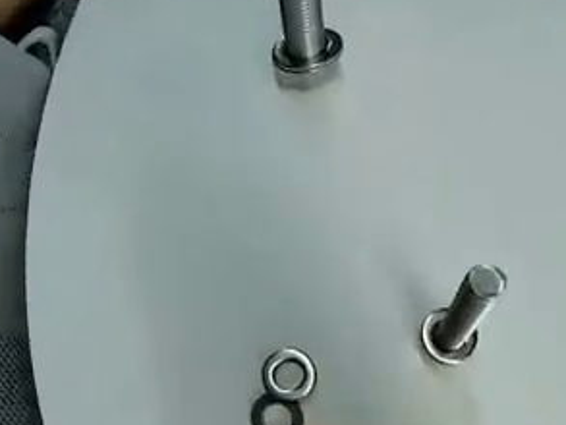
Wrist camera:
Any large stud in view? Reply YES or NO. YES
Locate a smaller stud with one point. column 460, row 315
